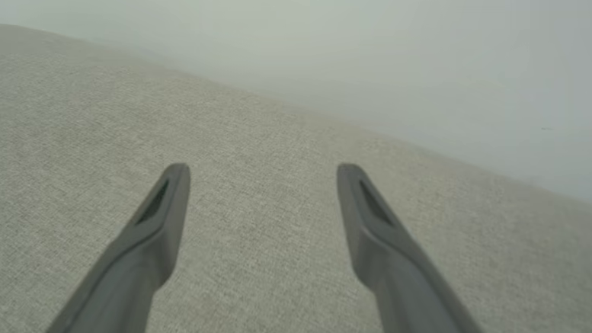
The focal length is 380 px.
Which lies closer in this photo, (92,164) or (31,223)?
(31,223)

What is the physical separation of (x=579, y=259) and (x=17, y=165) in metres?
0.374

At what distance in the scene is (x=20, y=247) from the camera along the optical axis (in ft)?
0.626

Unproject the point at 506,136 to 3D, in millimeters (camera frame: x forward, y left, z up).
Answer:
(453, -243, 36)

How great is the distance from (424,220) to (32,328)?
0.749ft

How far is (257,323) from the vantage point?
180 mm

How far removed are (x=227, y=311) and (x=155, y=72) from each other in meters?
0.293

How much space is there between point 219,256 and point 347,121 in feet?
1.163

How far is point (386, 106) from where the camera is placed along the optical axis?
48.8cm

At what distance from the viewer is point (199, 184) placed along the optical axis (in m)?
0.247

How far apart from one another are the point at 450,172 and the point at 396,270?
0.826ft

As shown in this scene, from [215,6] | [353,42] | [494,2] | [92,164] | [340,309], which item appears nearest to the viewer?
[340,309]

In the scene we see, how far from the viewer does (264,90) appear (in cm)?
54.7

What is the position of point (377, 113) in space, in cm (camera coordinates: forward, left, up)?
(49.8, -10.5, 7.0)

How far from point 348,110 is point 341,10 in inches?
5.13

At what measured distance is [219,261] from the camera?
203mm

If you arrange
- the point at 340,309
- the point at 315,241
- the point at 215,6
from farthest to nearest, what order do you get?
the point at 215,6 > the point at 315,241 > the point at 340,309

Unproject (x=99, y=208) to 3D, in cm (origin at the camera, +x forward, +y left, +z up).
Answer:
(21.9, 12.1, -2.6)

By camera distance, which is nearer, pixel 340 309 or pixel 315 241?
pixel 340 309

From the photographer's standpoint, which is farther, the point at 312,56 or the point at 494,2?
the point at 312,56

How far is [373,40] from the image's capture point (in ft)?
1.471

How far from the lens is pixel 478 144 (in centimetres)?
47.0

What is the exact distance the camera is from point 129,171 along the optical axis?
24.7 cm
